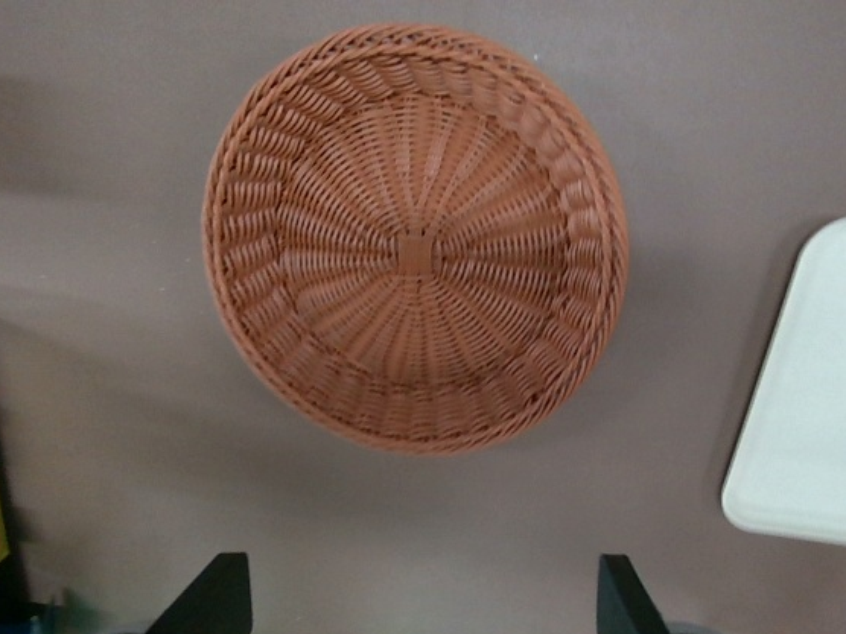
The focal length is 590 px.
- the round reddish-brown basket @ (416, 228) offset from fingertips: left: 1.1 inches, up: 4.4 inches, forward: 11.7 inches
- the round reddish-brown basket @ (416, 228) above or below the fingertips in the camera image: above
